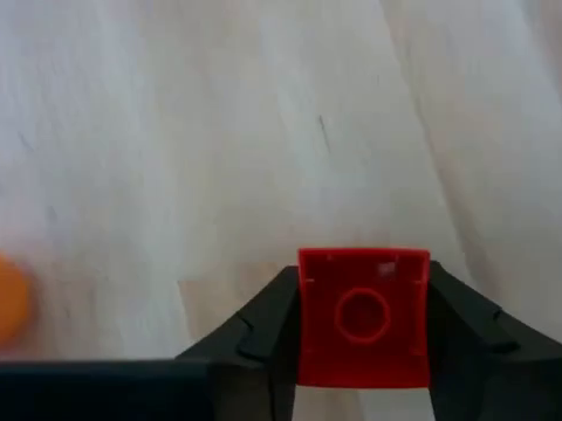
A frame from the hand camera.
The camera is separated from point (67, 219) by 12.5 cm.
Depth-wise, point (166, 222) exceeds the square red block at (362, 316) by 3.1 cm.
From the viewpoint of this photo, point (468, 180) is 11.4 cm away.
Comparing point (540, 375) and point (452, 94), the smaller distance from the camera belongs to point (540, 375).
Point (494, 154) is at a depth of 11.4 cm.
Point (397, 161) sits 11.7 cm from the camera.
